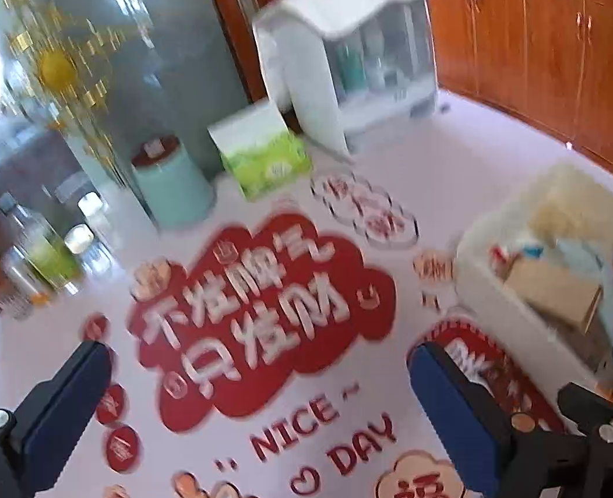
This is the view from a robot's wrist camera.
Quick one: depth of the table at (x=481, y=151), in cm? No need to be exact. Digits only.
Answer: 56
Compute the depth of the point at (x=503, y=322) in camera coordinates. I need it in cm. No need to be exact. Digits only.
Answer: 32
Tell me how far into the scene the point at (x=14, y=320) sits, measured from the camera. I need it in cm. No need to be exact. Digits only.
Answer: 51
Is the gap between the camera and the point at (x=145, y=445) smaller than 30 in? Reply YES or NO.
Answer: YES
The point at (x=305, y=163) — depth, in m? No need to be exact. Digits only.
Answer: 0.60
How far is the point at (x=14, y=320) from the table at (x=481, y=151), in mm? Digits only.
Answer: 920
